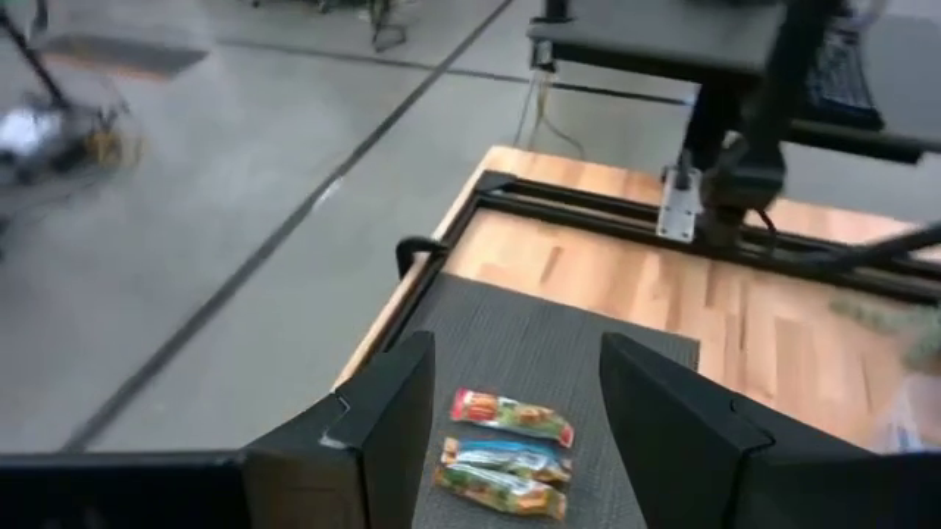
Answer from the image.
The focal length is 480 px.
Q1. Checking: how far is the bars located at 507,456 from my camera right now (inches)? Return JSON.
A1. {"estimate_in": 19.1}

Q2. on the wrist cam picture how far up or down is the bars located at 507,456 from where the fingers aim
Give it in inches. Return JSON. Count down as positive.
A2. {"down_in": 11.4}

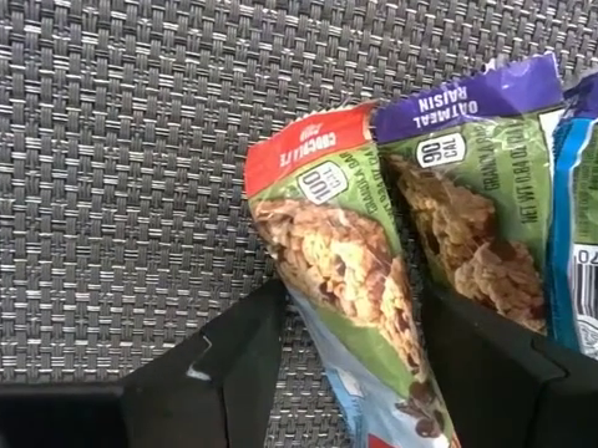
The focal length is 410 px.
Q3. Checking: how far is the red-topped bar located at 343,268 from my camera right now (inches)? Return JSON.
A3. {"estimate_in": 3.0}

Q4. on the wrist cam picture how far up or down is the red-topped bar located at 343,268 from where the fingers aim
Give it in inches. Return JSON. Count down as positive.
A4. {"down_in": -0.9}

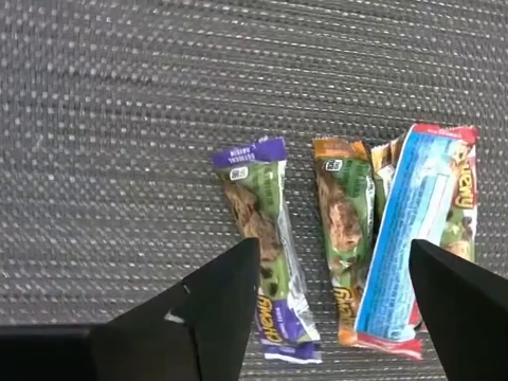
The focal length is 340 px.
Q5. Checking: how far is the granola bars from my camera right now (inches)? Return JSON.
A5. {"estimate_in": 7.8}

